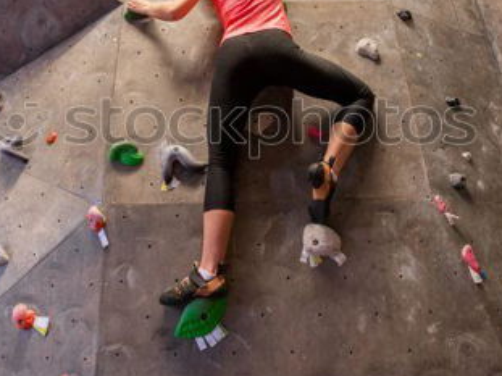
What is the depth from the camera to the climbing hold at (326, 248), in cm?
261.3
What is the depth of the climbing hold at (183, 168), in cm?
281.1
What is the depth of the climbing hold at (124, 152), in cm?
288.1
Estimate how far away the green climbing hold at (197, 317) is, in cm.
250.6
